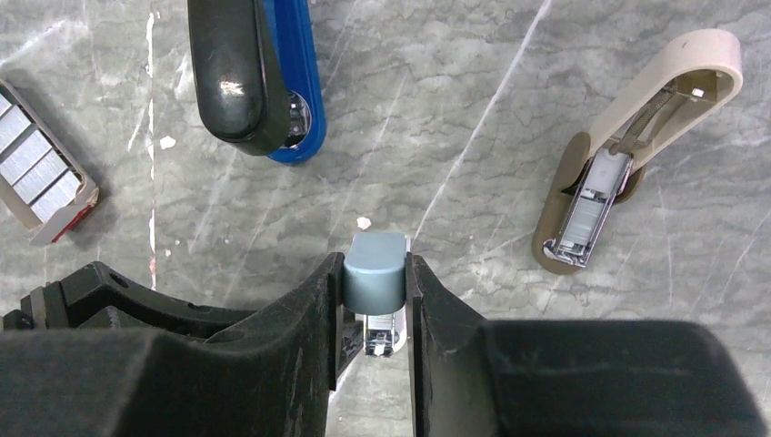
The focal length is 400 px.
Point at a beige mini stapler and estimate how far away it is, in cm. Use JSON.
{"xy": [686, 84], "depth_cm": 12.3}
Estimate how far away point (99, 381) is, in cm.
3.1
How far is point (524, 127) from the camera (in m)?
0.19
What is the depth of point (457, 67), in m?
0.19
